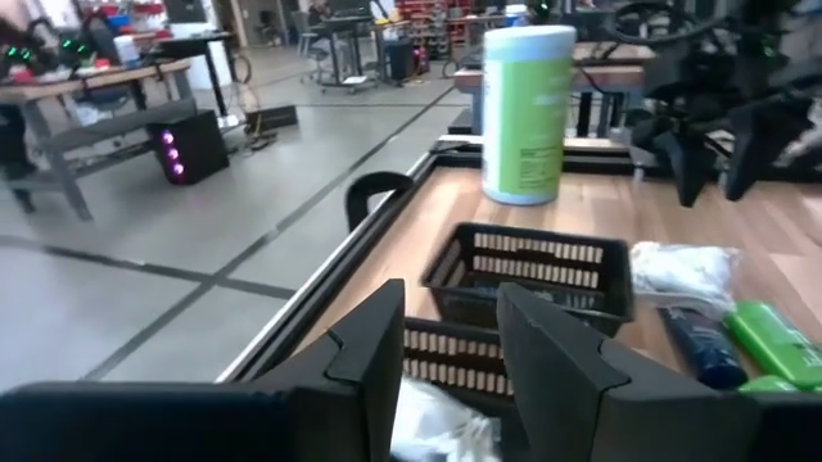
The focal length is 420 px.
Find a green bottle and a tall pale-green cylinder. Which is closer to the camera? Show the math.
Green bottle: pixel (786, 353), depth ≈ 28.4 cm
Tall pale-green cylinder: pixel (529, 51), depth ≈ 48.1 cm
Compare the depths: 28.4 < 48.1
Closer to the camera: green bottle
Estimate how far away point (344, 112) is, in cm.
494.5
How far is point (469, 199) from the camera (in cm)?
60.1
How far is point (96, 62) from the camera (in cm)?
289.2
